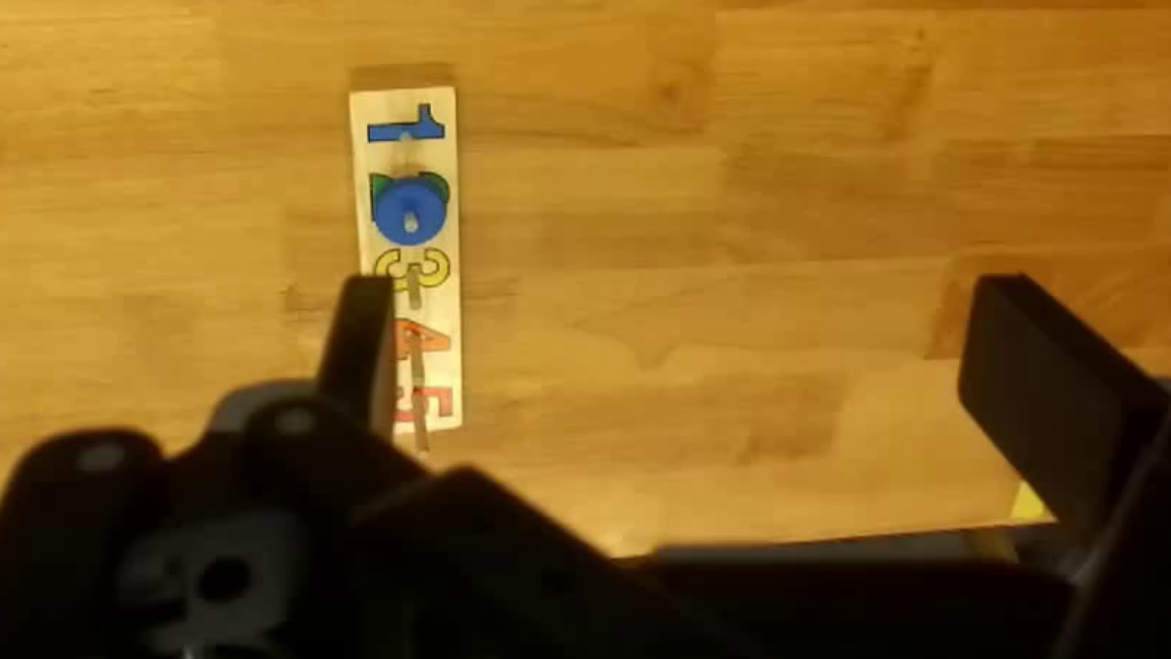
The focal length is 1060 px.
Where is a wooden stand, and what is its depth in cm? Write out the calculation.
Pixel: (437, 308)
Opposite edges: (359, 260), (459, 257)
Size in pixels = √((459 − 359)² + (260 − 257)²) = 100 px
Real size ≈ 5.5 cm
Distance from the camera = focal length × real size ÷ size in pixels = 1060 × 5.5 ÷ 100 = 58.3 cm
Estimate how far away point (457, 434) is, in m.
0.648
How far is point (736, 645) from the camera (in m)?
0.074
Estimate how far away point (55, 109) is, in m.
0.528
